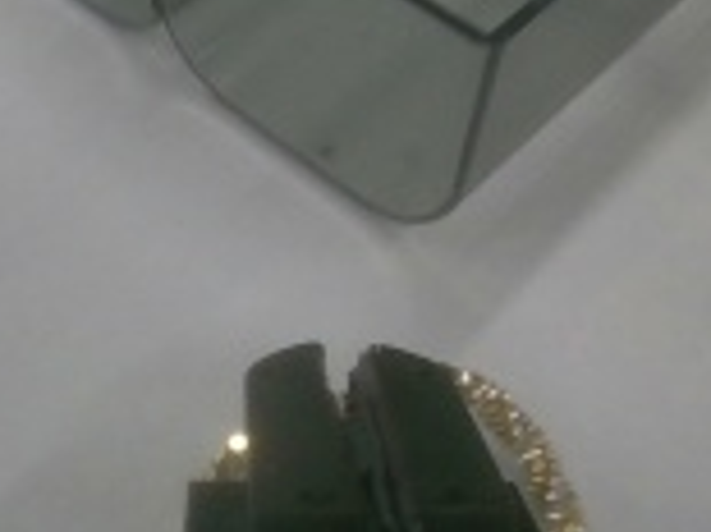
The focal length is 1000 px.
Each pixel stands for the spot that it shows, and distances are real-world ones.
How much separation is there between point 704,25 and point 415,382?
120 millimetres

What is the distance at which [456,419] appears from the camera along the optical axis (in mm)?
92

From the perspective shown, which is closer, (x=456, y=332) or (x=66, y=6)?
(x=456, y=332)

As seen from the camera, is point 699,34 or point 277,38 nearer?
point 277,38

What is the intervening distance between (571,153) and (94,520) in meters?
0.097

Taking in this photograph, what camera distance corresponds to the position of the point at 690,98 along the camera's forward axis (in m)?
0.180

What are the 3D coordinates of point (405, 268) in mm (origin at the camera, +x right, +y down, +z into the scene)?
(7, 1, 156)

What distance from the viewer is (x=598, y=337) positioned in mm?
152

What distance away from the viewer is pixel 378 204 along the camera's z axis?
15.7cm

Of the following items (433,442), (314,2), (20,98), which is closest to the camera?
(433,442)

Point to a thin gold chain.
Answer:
(525,447)

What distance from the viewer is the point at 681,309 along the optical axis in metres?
0.156

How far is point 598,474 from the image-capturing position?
140 mm

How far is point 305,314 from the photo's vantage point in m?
0.150

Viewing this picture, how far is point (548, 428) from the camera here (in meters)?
0.143

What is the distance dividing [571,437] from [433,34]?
0.194 ft

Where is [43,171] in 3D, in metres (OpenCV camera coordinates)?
(-0.051, -0.015, 0.161)
